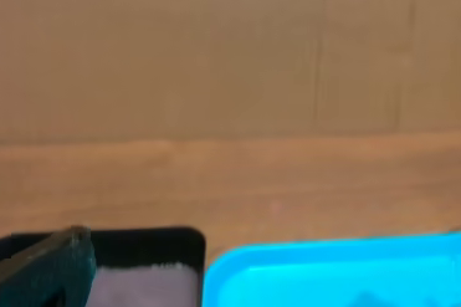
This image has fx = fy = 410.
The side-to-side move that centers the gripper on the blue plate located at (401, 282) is 0.101 metres right.
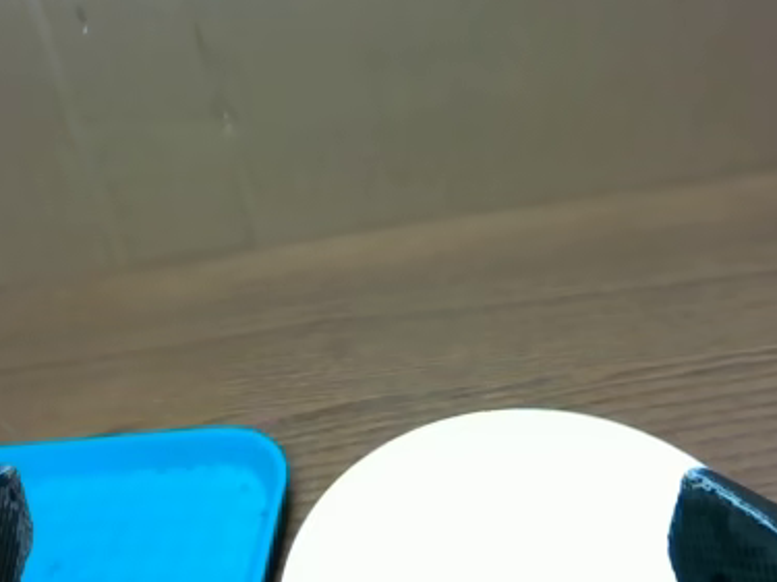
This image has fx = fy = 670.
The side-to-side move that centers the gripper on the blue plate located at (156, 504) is 0.103 metres left.
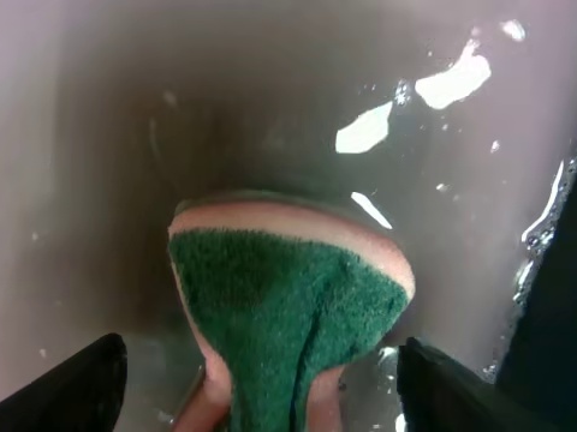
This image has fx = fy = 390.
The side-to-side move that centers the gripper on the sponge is 0.007 metres right.
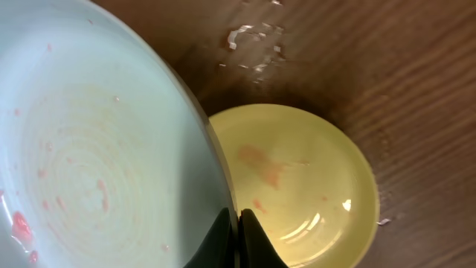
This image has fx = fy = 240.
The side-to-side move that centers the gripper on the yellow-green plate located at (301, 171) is 0.058 metres right.
